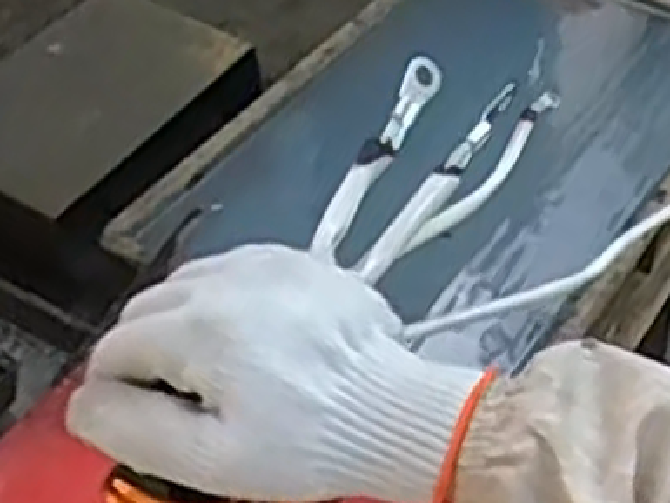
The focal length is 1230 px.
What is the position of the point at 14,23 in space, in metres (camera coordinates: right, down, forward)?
(-0.279, -0.201, 1.107)

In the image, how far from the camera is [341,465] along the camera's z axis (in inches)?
16.94

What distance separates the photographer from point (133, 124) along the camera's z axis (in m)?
0.865

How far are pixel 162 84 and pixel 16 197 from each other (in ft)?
0.447

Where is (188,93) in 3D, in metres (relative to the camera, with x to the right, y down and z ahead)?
(-0.103, -0.113, 0.887)

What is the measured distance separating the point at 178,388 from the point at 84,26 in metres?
0.562

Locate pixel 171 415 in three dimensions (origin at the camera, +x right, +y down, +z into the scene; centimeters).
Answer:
(-5.5, 5.6, 43.3)

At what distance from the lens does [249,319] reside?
43.5cm

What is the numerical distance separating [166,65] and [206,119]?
0.061 metres

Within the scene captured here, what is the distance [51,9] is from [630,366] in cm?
80.9

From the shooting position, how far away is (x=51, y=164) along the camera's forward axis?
0.841m

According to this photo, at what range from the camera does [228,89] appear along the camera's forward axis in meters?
0.937

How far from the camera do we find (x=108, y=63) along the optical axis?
2.993ft

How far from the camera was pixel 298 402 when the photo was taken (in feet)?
1.399

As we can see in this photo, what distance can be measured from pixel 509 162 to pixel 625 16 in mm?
360

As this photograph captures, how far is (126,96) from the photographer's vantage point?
2.903 ft

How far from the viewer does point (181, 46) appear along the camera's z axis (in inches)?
35.90

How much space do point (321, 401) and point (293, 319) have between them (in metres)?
0.031
